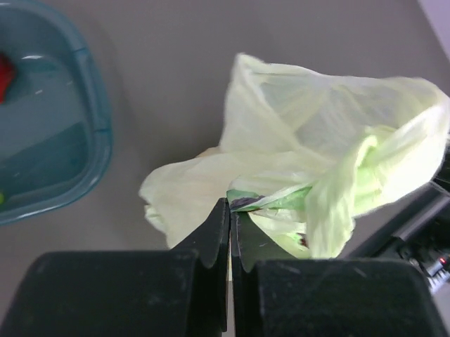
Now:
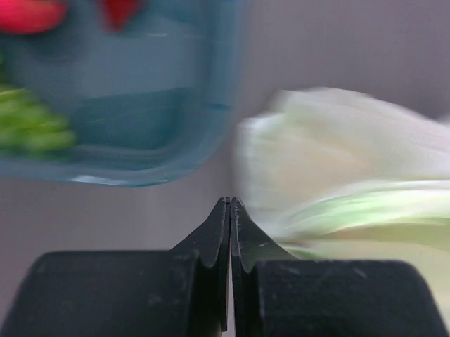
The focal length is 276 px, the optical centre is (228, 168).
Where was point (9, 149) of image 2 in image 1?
out of view
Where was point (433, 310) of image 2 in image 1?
on the gripper
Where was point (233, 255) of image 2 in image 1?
on the gripper
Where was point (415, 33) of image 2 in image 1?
[243, 24]
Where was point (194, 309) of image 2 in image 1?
on the gripper
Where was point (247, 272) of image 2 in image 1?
on the gripper
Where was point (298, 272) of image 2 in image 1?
on the gripper
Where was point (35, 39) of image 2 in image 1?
out of view
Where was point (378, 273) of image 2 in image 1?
on the gripper
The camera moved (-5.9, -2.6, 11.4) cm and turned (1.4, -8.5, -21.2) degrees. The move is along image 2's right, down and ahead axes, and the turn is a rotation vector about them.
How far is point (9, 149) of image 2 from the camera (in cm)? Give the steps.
In image 1: out of view, so can't triangulate
Depth by eye ≈ 26.3 cm
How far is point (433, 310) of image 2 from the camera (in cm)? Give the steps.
In image 1: it moves with the camera, so can't triangulate
Depth by eye ≈ 3.0 cm
